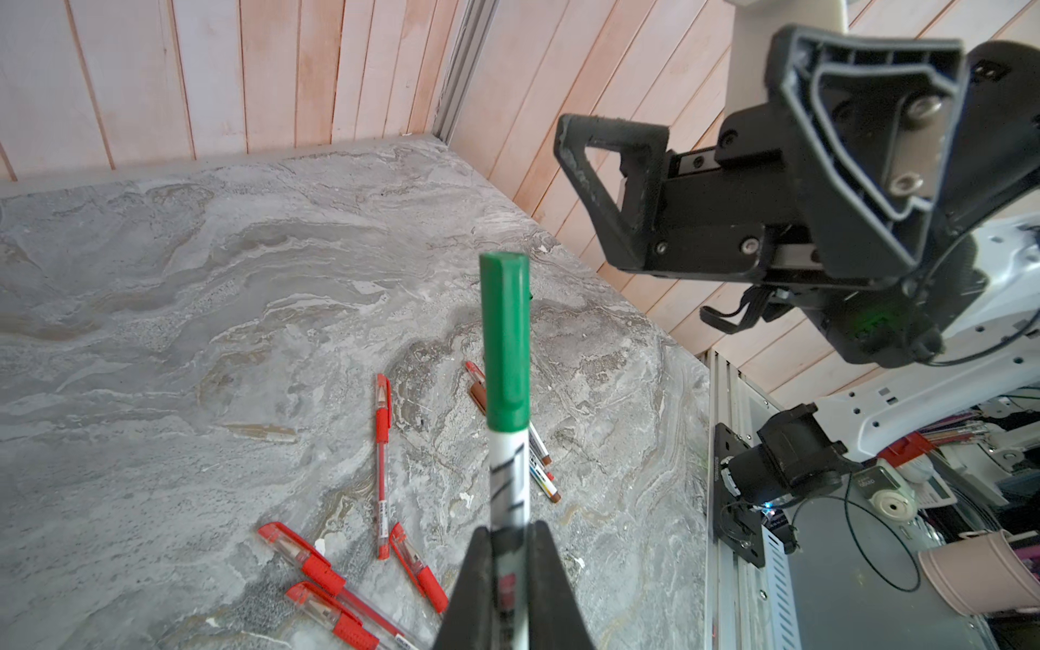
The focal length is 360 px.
Query: What's the physical length of the green cap, in centimeters?
Result: Around 3.2 cm.
Query: What's the distance to the green cap from the camera position, in centimeters?
Result: Around 6.5 cm.
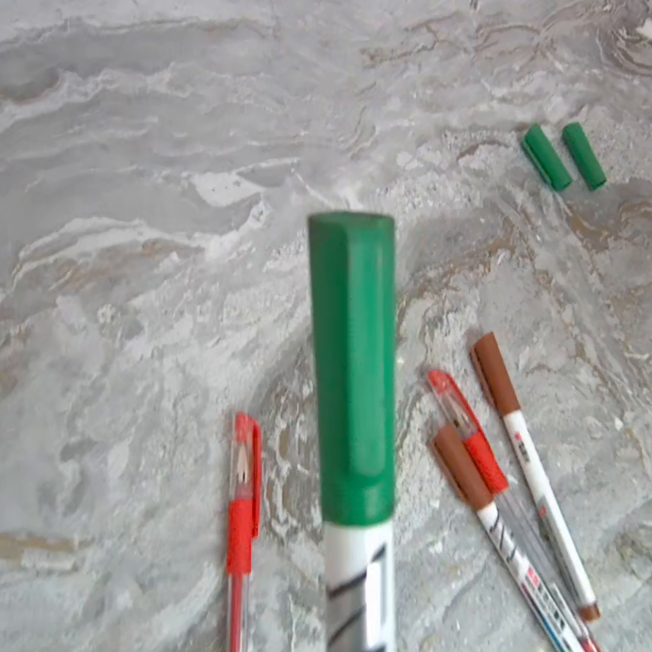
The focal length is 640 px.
Query: What's the distance to the green cap located at x=362, y=471 from the camera position, in centimeters?
Result: Around 7.1 cm.
